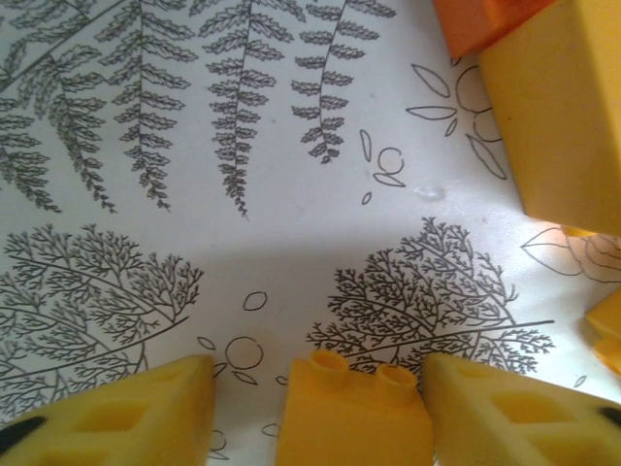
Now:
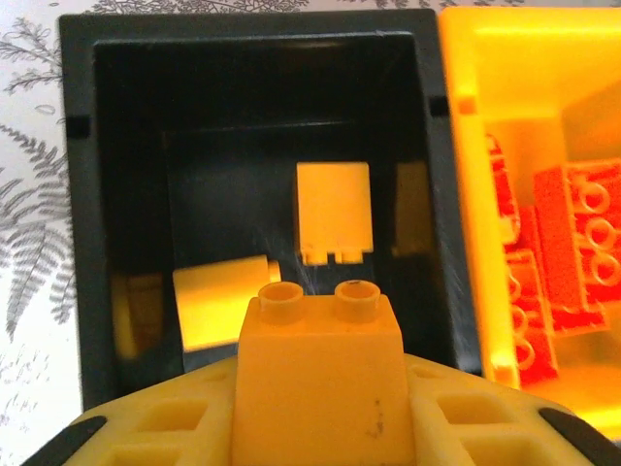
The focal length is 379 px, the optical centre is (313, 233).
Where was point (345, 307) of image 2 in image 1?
moved
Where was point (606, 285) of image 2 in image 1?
out of view
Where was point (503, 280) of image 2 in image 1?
out of view
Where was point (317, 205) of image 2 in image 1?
out of view
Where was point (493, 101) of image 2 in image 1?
out of view
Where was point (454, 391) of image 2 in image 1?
on the gripper
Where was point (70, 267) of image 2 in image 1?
out of view
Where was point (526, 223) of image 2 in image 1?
out of view
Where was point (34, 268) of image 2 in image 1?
out of view
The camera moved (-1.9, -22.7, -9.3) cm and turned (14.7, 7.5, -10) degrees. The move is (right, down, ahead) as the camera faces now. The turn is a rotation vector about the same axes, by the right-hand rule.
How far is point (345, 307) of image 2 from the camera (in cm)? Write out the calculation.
Match in image 1: it moved, so can't triangulate
Depth ≈ 7.2 cm
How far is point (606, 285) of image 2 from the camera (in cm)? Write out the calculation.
Match in image 1: out of view, so can't triangulate
Depth ≈ 16.3 cm
